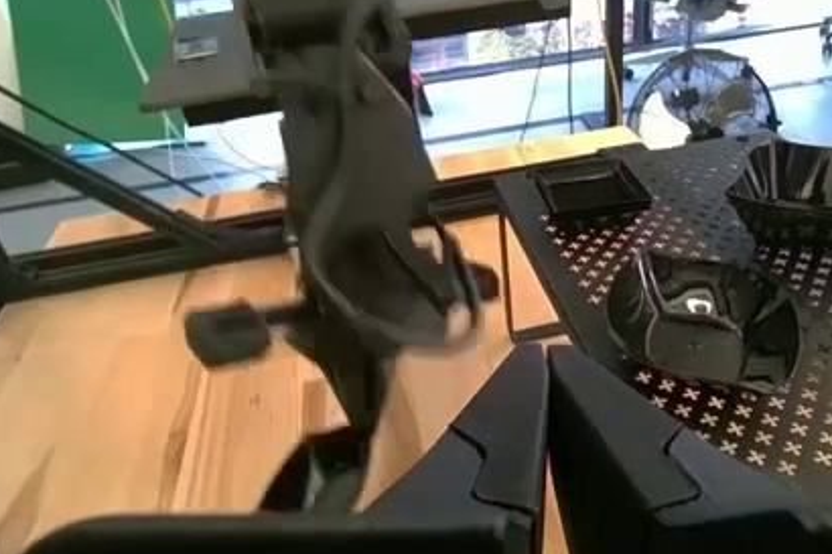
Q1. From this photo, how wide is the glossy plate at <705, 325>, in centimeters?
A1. 8.7 cm

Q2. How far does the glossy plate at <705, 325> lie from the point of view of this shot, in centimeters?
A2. Approximately 30.0 cm.

